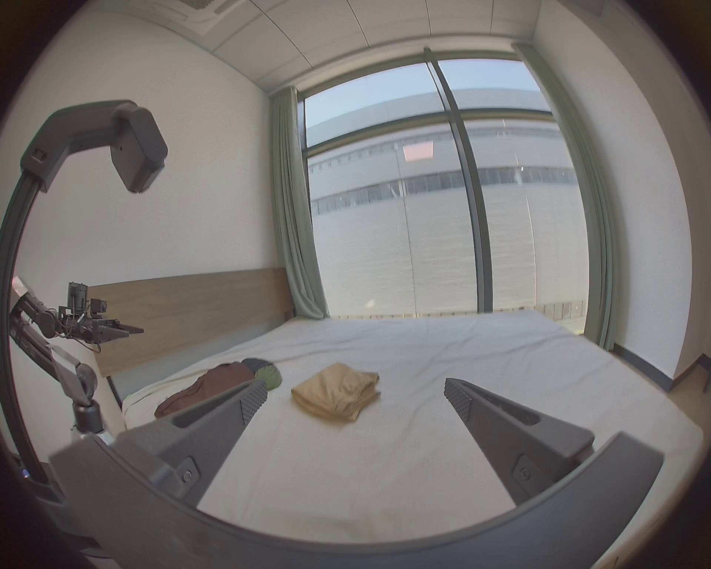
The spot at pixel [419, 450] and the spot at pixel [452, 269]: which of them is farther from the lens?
The spot at pixel [452, 269].
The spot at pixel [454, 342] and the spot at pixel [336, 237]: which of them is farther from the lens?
The spot at pixel [336, 237].
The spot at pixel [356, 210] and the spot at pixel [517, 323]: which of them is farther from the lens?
The spot at pixel [356, 210].
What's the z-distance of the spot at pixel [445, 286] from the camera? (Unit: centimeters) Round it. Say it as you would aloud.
One hundred forty-five centimetres.
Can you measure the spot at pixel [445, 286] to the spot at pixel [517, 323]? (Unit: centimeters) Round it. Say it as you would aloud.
Sixty-two centimetres.
